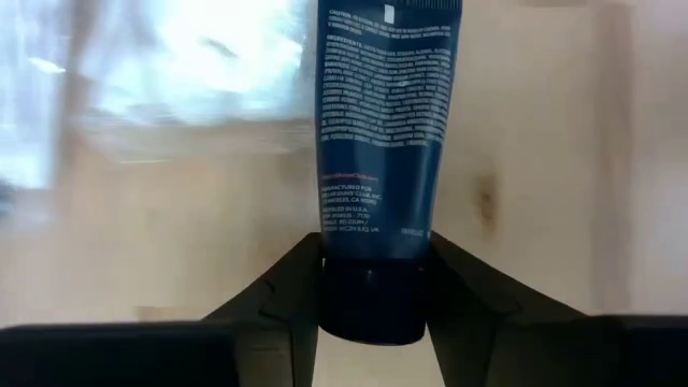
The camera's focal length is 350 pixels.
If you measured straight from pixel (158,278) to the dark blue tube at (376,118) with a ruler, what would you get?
10.2 cm
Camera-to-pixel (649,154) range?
11.8 cm
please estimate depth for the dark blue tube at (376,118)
8.8 cm
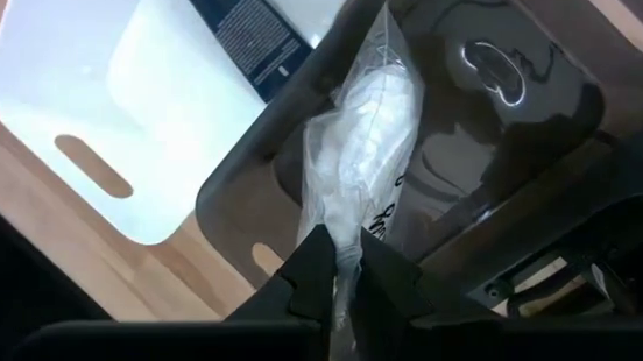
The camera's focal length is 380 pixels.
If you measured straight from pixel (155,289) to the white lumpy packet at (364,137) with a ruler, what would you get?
29.3 cm
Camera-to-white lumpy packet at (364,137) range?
11.0 cm
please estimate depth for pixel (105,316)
35.9 cm
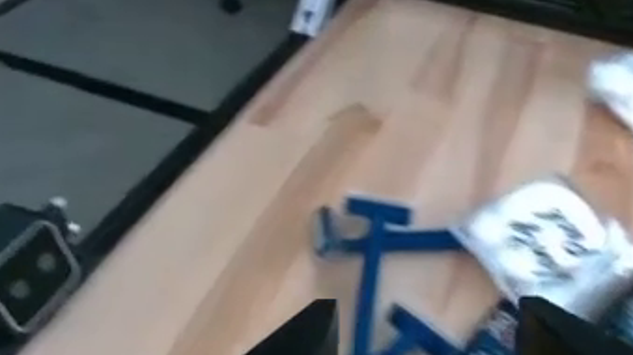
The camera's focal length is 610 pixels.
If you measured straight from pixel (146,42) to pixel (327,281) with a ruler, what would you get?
196.1 cm
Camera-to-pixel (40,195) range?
159.4 cm
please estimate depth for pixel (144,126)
180.1 cm
